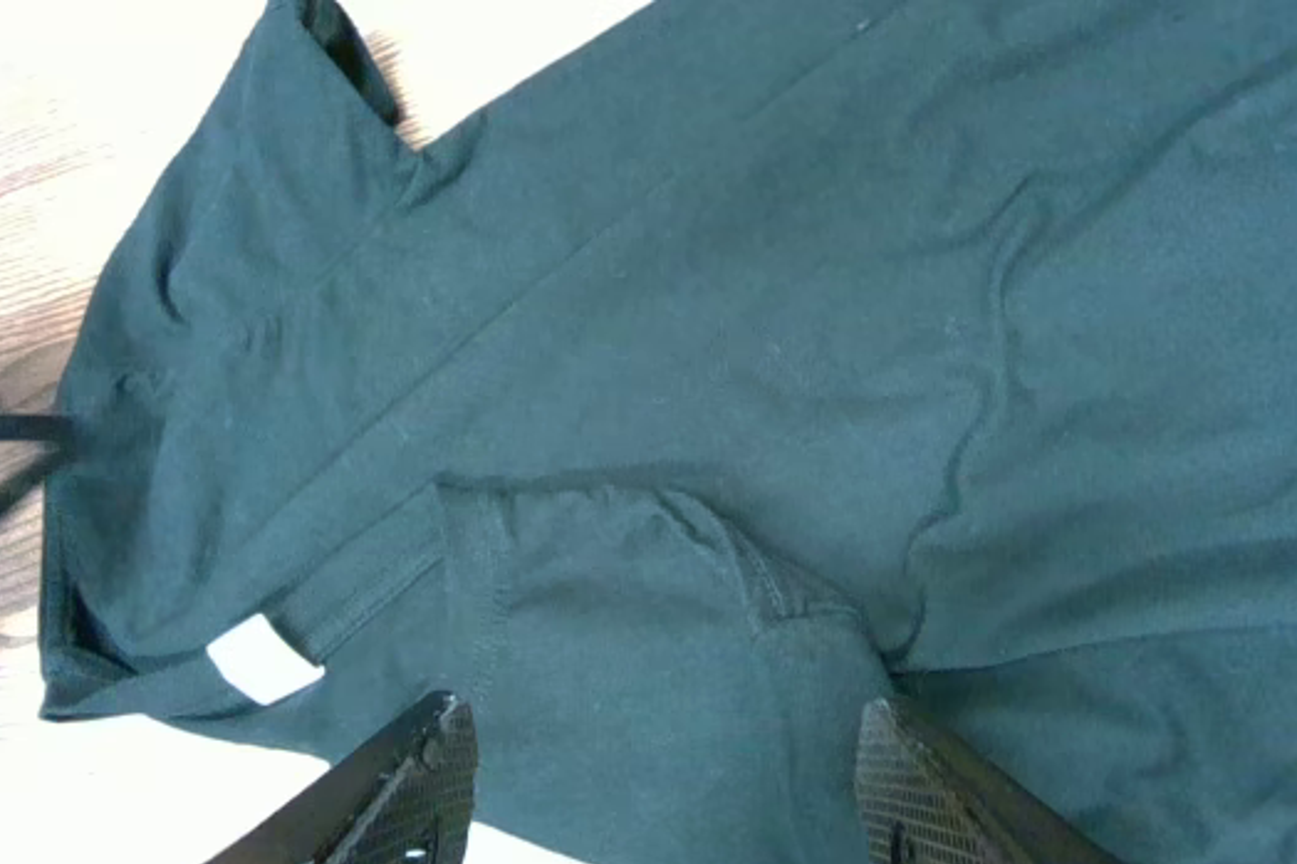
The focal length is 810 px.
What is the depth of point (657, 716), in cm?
28.8
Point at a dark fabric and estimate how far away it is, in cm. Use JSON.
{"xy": [944, 293], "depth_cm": 28.7}
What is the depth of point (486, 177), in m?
0.332
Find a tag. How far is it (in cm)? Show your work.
Location: (266, 669)
Endpoints: (227, 631), (295, 692)
Apparent size = √((295 - 227)² + (692 - 631)²) = 91 px
Actual size ≈ 3.7 cm
Distance from the camera = focal length · actual size / apparent size = 810 · 3.7 / 91 = 32.9 cm
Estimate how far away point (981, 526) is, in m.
0.275
